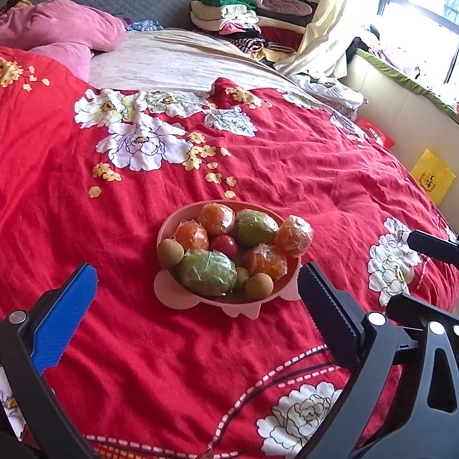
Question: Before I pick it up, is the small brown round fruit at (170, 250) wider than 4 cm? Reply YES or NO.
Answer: NO

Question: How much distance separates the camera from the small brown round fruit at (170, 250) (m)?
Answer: ~0.229 m

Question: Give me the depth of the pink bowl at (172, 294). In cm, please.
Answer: ~21.7 cm

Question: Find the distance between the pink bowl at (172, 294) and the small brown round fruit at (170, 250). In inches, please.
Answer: ~1.6 in

